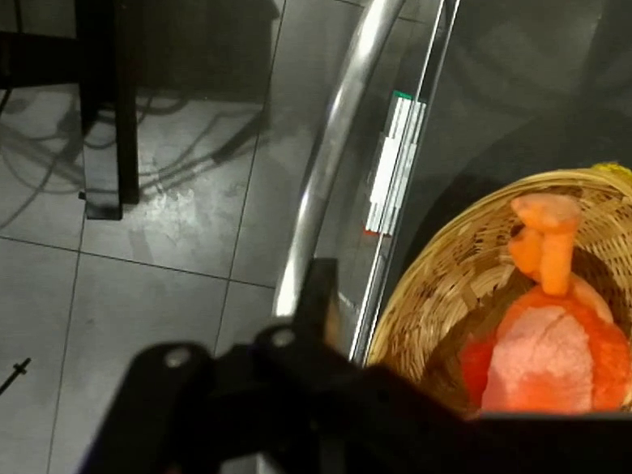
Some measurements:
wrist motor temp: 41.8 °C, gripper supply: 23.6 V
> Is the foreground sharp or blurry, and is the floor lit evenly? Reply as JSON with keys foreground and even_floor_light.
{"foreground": "blurry", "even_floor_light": false}
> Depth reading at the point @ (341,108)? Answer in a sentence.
From the lens, the point @ (341,108) is about 43.7 cm away.
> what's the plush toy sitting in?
A wicker basket
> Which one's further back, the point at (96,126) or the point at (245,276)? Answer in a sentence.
Between the point at (96,126) and the point at (245,276), the more distant from the lens is the point at (245,276).
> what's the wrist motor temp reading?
The wrist motor is reading 41.8 °C.
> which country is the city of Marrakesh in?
Morocco
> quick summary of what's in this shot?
A wrist-camera view with dark gripper parts in front, a wicker basket holding an orange and pink plush toy on a dark surface, and a metal rail with grey floor tiles to the left.
